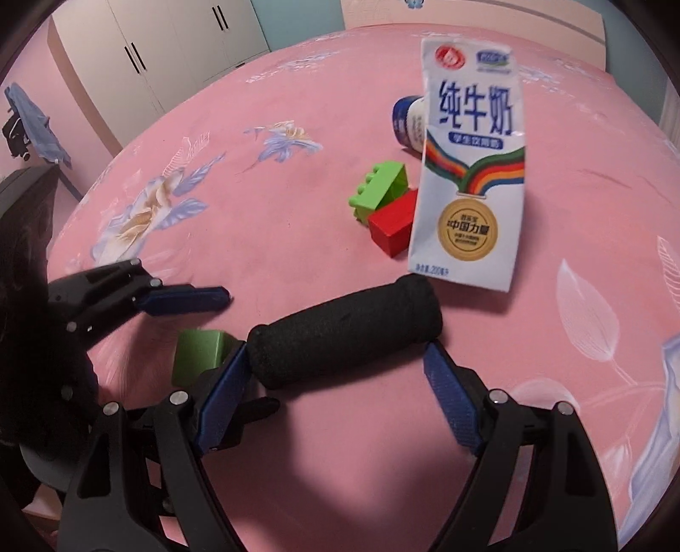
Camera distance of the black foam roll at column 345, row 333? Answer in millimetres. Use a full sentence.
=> The camera sees the black foam roll at column 345, row 333 at a depth of 100 mm.
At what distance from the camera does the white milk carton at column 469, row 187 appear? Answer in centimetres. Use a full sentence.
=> Relative to the camera, the white milk carton at column 469, row 187 sits at a depth of 9.1 cm.
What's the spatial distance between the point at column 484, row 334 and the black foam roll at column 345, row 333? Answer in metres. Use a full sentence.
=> The distance of the point at column 484, row 334 from the black foam roll at column 345, row 333 is about 0.066 m.
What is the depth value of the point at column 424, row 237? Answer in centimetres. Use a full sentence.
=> The point at column 424, row 237 sits 10.3 cm from the camera.
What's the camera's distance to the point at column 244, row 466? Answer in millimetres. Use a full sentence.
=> Along the camera's viewing axis, the point at column 244, row 466 is 95 mm out.
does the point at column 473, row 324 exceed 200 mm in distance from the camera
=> No.
